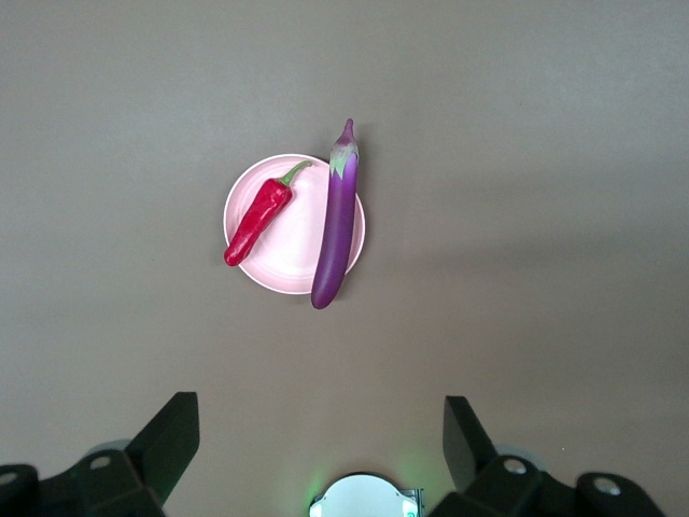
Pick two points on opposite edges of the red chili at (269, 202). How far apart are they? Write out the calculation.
True size: about 16.0 cm
Edges: (228, 265), (292, 168)
Size in pixels = sqrt((292 - 228)^2 + (265 - 168)^2) = 116 px
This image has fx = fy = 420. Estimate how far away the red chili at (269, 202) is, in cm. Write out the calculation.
Depth = focal length * true size / size in pixels = 420 * 16.0 / 116 = 57.9 cm
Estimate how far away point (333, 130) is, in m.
0.571
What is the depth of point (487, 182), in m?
0.580
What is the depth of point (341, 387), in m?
0.672
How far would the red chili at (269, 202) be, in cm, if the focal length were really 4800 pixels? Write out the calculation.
Depth = focal length * true size / size in pixels = 4800 * 16.0 / 116 = 662.1 cm
